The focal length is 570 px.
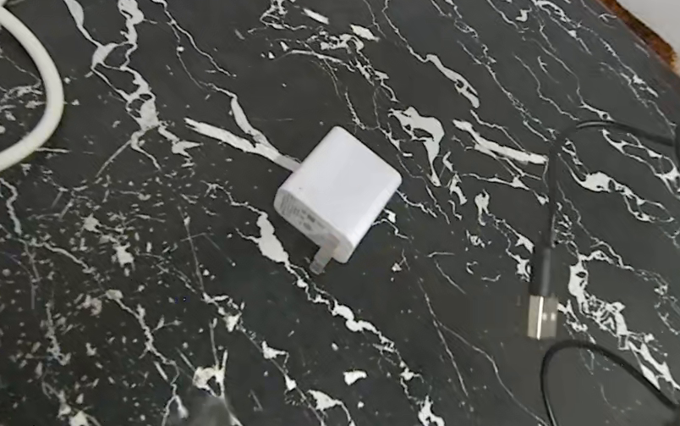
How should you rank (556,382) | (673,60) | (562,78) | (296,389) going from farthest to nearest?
(673,60) → (562,78) → (556,382) → (296,389)

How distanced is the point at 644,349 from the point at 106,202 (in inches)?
12.63

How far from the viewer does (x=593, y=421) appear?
1.061 ft

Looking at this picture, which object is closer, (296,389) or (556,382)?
(296,389)

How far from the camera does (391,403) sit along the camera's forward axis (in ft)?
0.998

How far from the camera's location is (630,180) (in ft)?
1.320

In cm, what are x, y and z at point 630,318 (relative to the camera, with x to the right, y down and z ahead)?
(18.9, 6.5, 35.6)

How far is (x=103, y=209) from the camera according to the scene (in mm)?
311

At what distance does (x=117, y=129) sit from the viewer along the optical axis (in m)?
0.329

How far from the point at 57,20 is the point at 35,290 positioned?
147 mm

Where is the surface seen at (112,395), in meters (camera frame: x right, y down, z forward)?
(-0.092, 0.070, 0.281)

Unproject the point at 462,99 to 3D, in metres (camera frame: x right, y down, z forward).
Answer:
(0.088, -0.076, 0.395)

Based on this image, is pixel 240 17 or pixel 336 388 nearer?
pixel 336 388

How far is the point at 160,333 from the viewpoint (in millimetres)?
295

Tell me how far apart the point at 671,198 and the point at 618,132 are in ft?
0.204

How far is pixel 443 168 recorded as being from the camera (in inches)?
14.47

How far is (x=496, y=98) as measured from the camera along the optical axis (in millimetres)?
403

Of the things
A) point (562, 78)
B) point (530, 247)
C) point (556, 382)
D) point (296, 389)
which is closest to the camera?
point (296, 389)

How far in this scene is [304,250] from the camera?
0.327m

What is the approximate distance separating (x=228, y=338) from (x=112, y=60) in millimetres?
163

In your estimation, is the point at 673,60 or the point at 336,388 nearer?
the point at 336,388

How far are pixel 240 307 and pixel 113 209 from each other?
7.7 cm

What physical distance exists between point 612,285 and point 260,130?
245 millimetres
